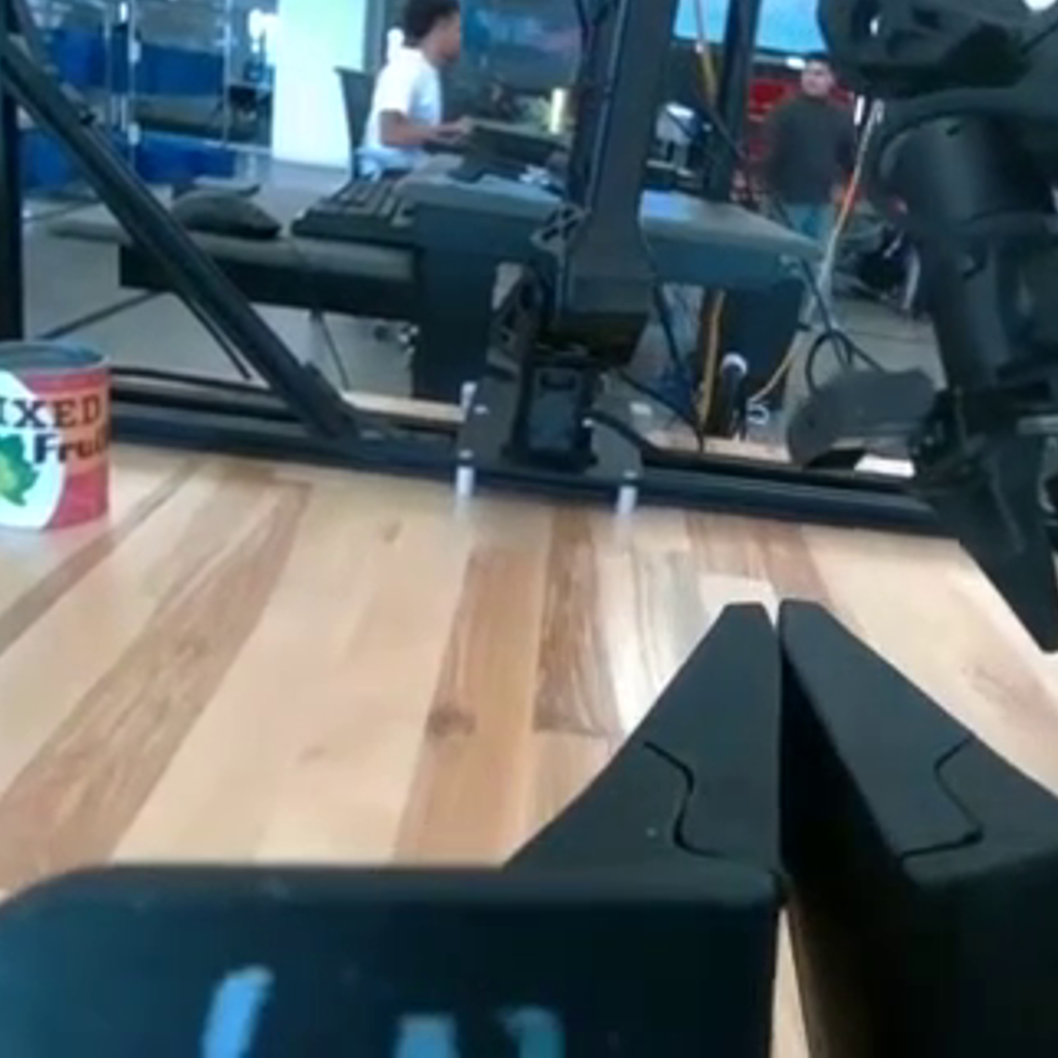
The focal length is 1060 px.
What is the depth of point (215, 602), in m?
0.518
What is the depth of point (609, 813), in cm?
6.3
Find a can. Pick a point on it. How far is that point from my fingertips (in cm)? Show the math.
Where the fingertips would meet: pixel (754, 650), depth ≈ 10.9 cm
Can: pixel (37, 441), depth ≈ 55.4 cm
Ahead = object depth - fingertip depth = 55.4 - 10.9 = 44.5 cm
Right of the fingertips ≈ -33.5 cm
Down from the fingertips ≈ -3.3 cm
Straight-line distance = sqrt(ahead^2 + right^2 + down^2) = sqrt(44.5^2 + (-33.5)^2 + (-3.3)^2) = 55.8 cm
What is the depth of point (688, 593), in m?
0.607
